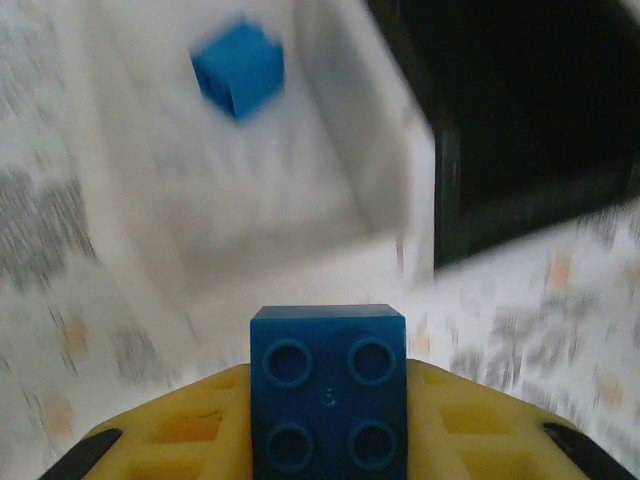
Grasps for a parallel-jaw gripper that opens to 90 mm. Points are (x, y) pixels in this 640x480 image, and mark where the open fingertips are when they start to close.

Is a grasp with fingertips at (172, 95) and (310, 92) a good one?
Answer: No

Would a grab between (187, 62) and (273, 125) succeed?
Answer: Yes

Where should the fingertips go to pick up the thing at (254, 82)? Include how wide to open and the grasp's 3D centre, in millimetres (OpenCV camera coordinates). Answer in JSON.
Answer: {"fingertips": [[193, 106], [287, 57]], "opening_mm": 64, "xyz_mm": [-48, -94, 228]}

